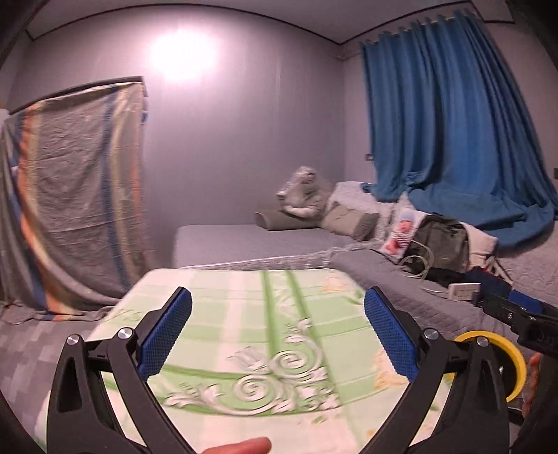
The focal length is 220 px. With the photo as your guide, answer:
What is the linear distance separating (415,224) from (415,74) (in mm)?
1515

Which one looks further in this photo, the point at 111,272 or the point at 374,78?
the point at 374,78

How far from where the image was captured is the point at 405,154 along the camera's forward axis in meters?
1.702

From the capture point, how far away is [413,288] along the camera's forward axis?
2.810 ft

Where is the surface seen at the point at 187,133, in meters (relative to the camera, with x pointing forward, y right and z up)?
(1.701, -0.842, 0.854)

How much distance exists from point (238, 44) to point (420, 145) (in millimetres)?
2122

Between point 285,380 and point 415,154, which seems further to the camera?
point 415,154

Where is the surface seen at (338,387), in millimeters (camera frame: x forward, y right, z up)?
(270, 96, -262)

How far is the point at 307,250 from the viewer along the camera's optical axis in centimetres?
141.5

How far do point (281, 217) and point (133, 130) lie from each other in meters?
1.477

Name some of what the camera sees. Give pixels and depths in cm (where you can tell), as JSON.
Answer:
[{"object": "dark bag", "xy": [439, 241], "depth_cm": 101.4}, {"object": "white adapter", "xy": [460, 290]}, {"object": "grey bed", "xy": [262, 241], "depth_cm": 157.8}, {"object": "striped cloth-covered rack", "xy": [77, 196]}, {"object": "plush toy", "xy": [303, 192], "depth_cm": 210.6}]

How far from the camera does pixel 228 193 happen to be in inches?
79.17

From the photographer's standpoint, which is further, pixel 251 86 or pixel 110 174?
pixel 251 86

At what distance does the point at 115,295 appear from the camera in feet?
3.814

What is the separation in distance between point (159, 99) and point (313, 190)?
1781 mm

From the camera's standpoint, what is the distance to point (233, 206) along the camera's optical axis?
2.060 metres

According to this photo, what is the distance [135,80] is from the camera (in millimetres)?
973

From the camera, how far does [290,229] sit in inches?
79.29
